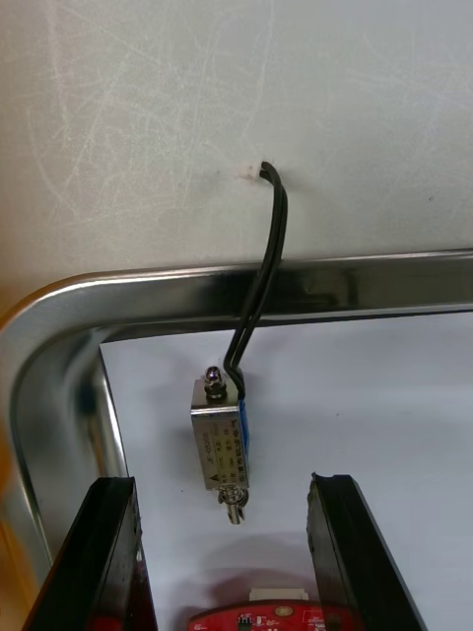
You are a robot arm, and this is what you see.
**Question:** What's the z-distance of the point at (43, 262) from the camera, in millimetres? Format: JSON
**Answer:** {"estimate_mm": 111}

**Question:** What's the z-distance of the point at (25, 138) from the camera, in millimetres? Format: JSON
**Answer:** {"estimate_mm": 101}

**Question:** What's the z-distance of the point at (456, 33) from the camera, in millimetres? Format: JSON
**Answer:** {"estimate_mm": 95}

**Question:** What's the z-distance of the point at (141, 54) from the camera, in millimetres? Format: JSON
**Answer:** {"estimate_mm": 96}

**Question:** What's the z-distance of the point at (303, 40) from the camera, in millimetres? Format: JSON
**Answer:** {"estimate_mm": 95}

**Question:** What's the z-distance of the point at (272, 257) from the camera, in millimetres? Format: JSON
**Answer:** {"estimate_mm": 80}

